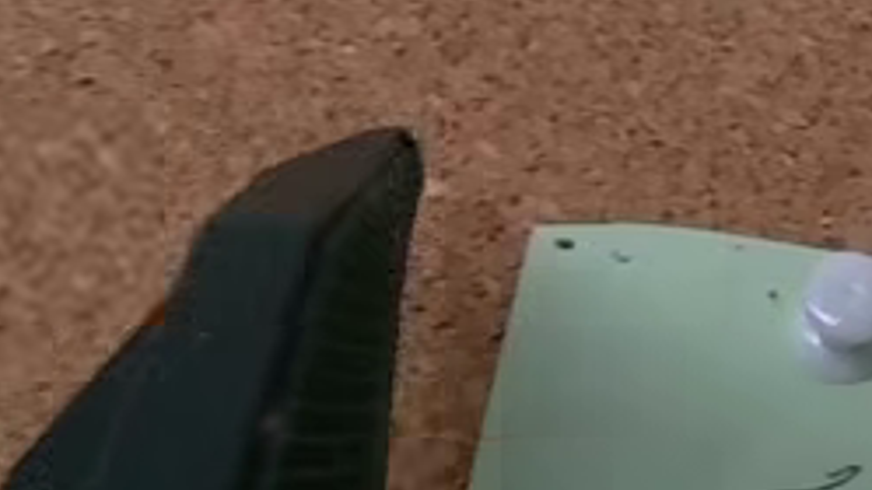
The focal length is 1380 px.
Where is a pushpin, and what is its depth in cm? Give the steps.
Pixel: (849, 292)
Edge pixels: (847, 253), (847, 379)
Apparent size = 379 - 253 = 126 px
Actual size ≈ 1.0 cm
Distance = focal length × actual size / apparent size = 1380 × 1.0 / 126 = 11.0 cm
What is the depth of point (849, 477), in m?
0.10
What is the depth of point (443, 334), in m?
0.12
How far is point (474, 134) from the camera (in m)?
0.13
